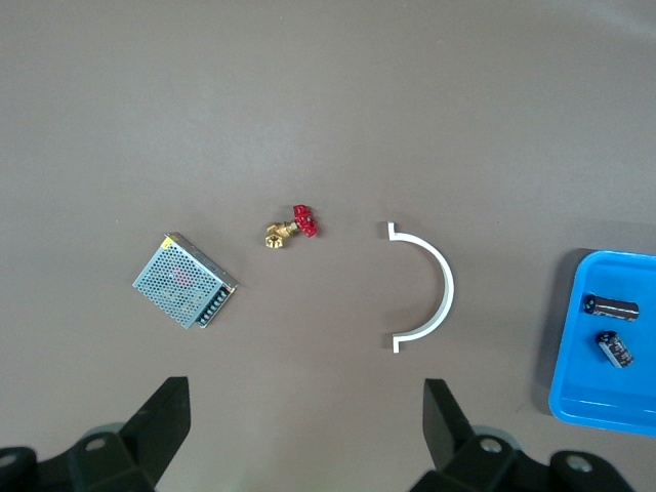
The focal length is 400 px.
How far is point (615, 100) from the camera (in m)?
0.550
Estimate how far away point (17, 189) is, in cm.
63.8
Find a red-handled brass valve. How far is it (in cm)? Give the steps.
Pixel: (303, 222)
Edge pixels: (266, 234), (313, 217)
Size in the image = √((313 - 266)² + (234 - 217)²) = 50 px
Physical size ≈ 7.5 cm
Distance from the camera = focal length · physical size / size in the image = 400 · 7.5 / 50 = 60.0 cm
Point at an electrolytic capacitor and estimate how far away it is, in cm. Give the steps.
Pixel: (613, 347)
Edge pixels: (602, 332), (627, 365)
Size in the image = √((627 - 602)² + (365 - 332)²) = 41 px
Physical size ≈ 6.0 cm
Distance from the camera = focal length · physical size / size in the image = 400 · 6.0 / 41 = 58.5 cm
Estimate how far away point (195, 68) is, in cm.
59.0
